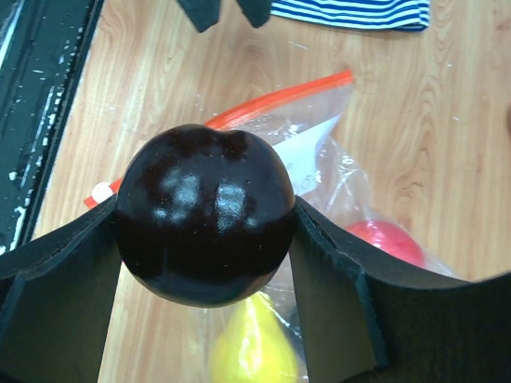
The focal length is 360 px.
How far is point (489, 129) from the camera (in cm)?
41.3
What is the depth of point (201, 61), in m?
0.380
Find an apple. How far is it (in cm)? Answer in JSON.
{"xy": [384, 234], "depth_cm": 30.2}
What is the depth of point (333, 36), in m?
0.406
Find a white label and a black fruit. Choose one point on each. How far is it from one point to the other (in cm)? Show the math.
White label: at (296, 151), depth: about 28.5 cm
Black fruit: at (205, 216), depth: about 10.3 cm
Difference across the image: about 6.7 cm
Depth difference = 28.5 - 10.3 = 18.2 cm
Straight-line distance = sqrt(difference across the image^2 + depth difference^2) = sqrt(6.7^2 + 18.2^2) = 19.4 cm
